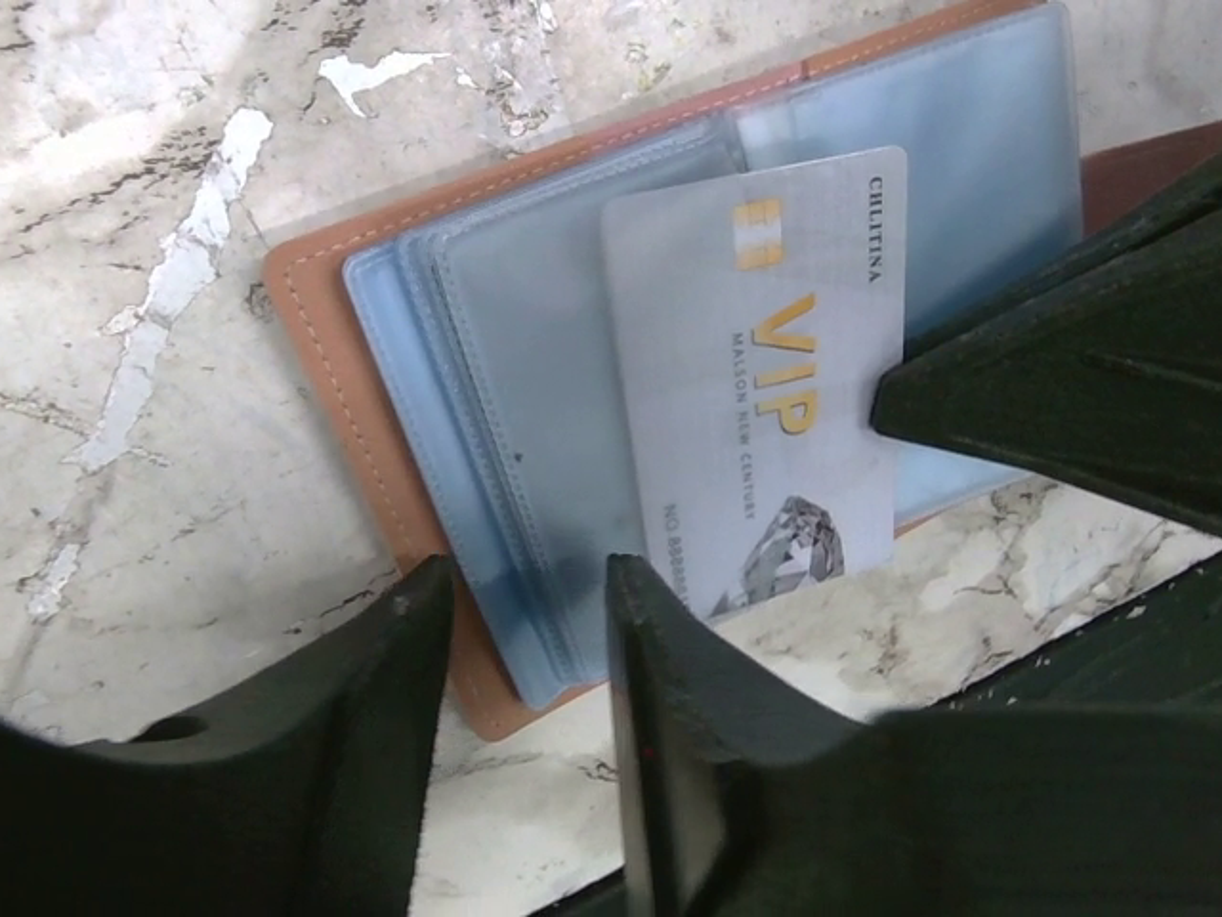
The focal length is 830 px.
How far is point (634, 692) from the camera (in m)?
0.112
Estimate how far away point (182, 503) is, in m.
0.141
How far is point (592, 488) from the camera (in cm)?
15.5
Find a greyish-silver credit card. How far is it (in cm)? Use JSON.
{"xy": [755, 258], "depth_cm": 14.4}
